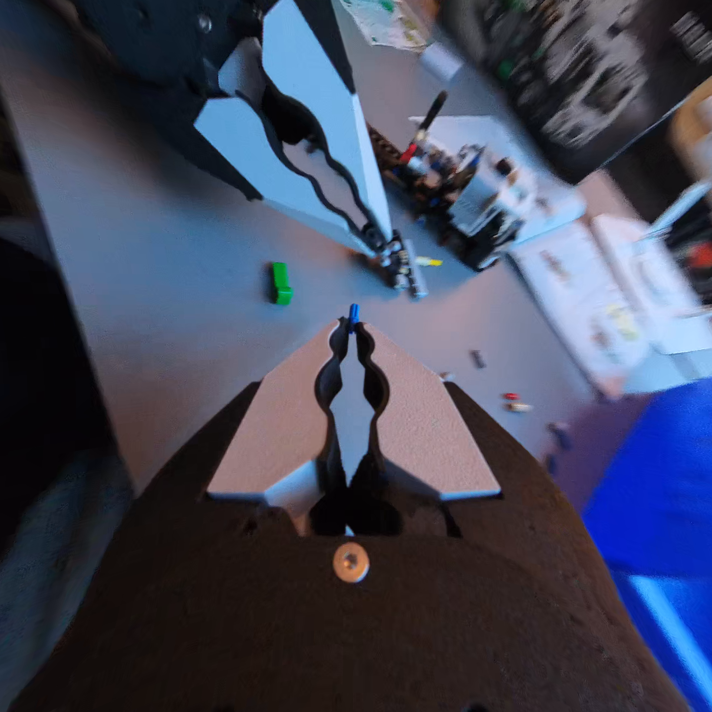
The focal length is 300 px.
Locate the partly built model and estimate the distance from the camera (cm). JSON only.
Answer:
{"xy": [474, 193], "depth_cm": 23.9}

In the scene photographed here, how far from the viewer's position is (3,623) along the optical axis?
19.0 centimetres

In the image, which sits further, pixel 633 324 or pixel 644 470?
pixel 633 324

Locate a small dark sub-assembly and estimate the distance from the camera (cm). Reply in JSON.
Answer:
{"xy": [402, 264], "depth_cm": 24.1}

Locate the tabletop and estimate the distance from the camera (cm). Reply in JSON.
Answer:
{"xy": [173, 269], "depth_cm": 17.8}

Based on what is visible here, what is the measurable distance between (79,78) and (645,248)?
0.695 meters

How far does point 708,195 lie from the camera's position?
935 mm

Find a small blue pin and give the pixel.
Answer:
(353, 316)

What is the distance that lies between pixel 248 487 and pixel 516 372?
26.3 cm

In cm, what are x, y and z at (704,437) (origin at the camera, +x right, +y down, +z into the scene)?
(27.3, 6.4, 23.5)

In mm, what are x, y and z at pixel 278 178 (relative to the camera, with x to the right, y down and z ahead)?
(-38, -86, 146)

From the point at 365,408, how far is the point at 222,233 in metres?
0.151

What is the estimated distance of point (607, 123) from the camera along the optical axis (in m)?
0.397

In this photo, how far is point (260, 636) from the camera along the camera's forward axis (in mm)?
42

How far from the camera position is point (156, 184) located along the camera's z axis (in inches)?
7.61

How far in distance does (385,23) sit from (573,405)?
53.8cm

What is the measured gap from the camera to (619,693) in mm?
37

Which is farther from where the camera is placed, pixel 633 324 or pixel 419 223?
pixel 633 324

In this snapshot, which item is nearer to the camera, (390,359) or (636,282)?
(390,359)

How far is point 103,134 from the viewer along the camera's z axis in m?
0.191

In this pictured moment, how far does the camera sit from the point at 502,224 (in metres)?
0.258
